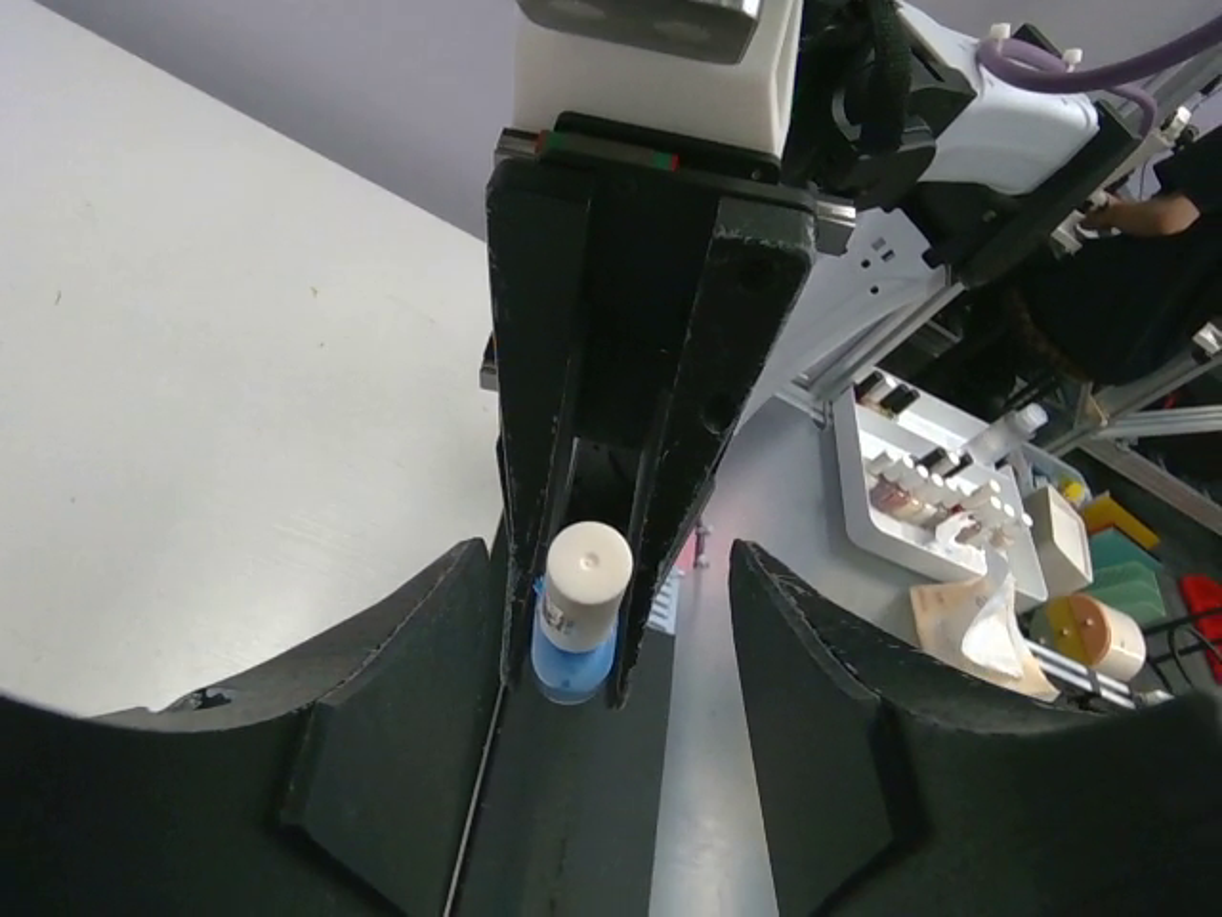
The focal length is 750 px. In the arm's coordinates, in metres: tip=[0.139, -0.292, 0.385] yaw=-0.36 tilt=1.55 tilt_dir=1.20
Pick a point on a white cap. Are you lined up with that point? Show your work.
White cap: pixel (587, 574)
Where the gripper would land if lowered vertically: (283, 865)
Offset right in the image ≈ -0.009 m, ignoring height (the point only appears right of the landing spot because of the viewpoint)
Offset up in the image ≈ -0.011 m, ignoring height (the point only appears above the landing spot because of the viewpoint)
Image right, in the arm's axes = (cos(yaw), sin(yaw)) = (cos(-0.36), sin(-0.36)) = (0.936, -0.352)
Image up, in the arm's axes = (-sin(yaw), cos(yaw)) = (0.352, 0.936)
Move = offset right × image right + offset up × image up = -0.009 × (0.936, -0.352) + (-0.011) × (0.352, 0.936) = (-0.012, -0.007) m
Target = tip + move = (0.139, -0.292) + (-0.012, -0.007) = (0.127, -0.299) m
Distance to move = √((-0.012)² + (-0.007)²) = 0.014 m
Lined up (within 0.02 m)? 0.014 < 0.02, so yes
